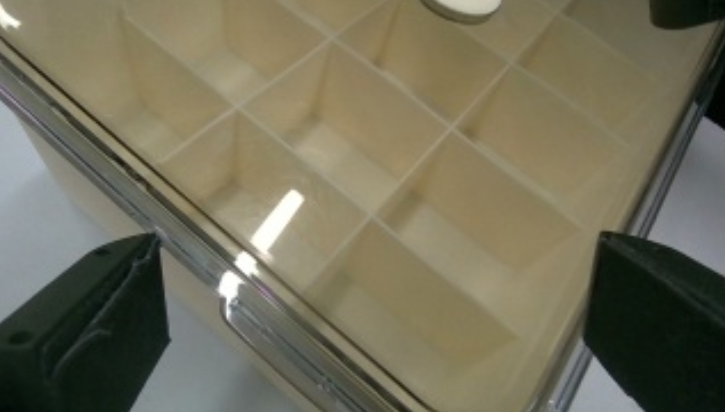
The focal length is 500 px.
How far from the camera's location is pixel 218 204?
0.205 meters

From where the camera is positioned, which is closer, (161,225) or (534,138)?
(161,225)

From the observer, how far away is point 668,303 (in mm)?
75

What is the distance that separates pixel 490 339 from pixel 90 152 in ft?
0.454

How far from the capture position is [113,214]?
0.163 meters

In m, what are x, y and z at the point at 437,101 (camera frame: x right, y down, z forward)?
(0.039, -0.055, 0.270)

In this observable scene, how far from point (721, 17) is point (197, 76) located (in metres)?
0.199

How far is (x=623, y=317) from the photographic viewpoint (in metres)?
0.085

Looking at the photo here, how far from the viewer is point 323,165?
0.766 ft

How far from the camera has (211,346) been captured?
18.1 cm

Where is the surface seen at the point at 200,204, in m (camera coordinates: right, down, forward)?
(-0.041, 0.000, 0.121)

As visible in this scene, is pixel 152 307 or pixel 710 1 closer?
pixel 152 307

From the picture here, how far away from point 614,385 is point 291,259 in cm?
15.2

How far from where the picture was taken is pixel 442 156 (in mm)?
214

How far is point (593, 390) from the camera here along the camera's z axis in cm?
21.9

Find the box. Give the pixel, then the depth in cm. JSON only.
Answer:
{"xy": [392, 406], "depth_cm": 11.0}

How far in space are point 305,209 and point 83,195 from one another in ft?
0.274

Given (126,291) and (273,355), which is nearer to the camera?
(126,291)
